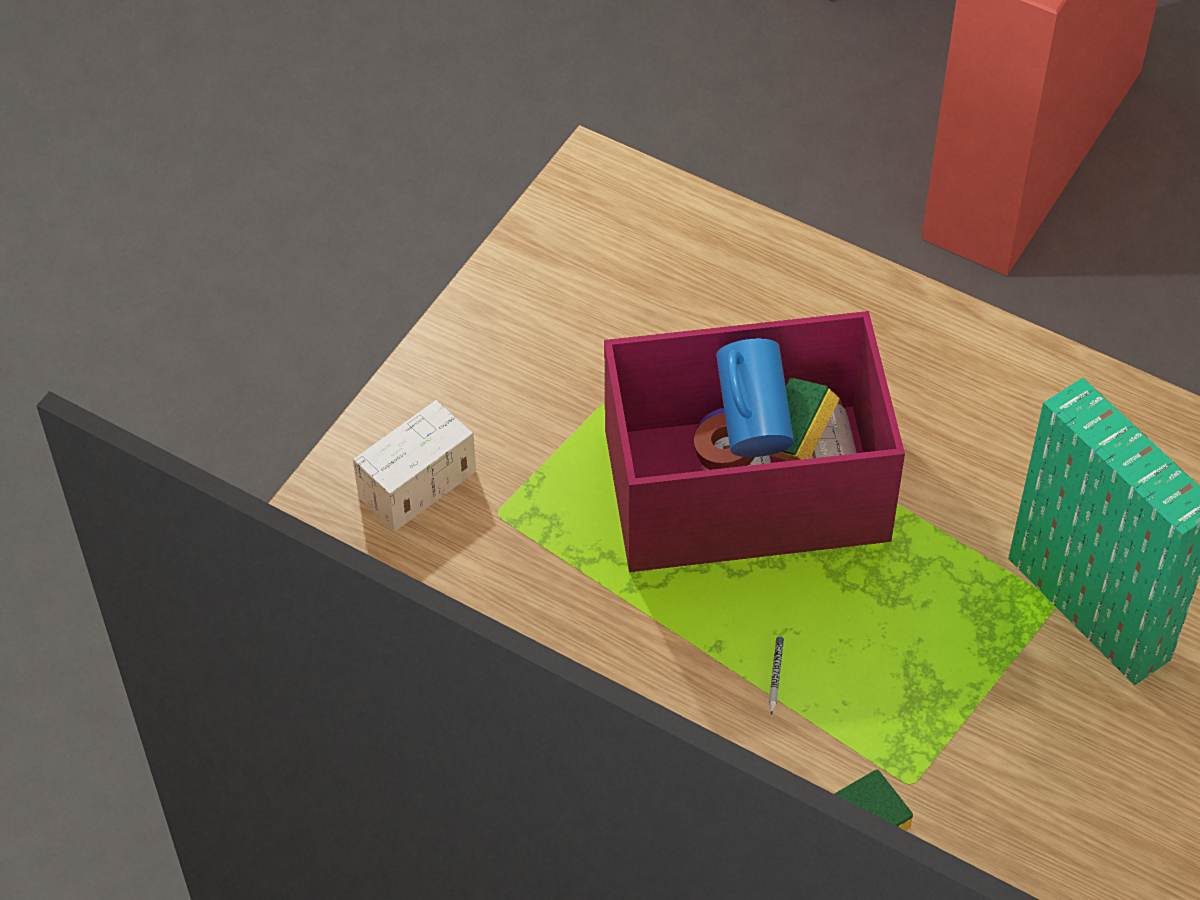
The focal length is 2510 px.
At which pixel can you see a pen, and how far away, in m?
(776, 673), 2.734 m

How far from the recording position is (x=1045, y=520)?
2.714 metres

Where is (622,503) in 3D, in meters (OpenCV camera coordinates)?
(0.025, 0.060, 2.802)

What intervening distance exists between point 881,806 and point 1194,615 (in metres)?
0.445

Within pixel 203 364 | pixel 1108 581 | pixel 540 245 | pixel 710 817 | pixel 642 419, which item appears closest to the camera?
pixel 710 817

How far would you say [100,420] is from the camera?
7.722 ft

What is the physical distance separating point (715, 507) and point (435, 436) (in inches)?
13.28

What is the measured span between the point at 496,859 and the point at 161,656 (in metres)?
0.419

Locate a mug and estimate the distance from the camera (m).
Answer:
[754,398], 2.734 m

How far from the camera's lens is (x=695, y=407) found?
2.914m

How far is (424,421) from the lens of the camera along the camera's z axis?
2.856 m

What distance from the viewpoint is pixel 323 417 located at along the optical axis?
408.4 centimetres

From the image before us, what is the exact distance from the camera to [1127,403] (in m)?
2.958

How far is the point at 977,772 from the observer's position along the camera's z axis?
2671 mm

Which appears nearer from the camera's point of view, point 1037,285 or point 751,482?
point 751,482

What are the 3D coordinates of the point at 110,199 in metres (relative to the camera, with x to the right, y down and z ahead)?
(-0.850, -0.435, 4.366)

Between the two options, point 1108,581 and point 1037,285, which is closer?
point 1108,581

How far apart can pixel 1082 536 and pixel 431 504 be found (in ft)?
2.417

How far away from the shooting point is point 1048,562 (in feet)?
9.038
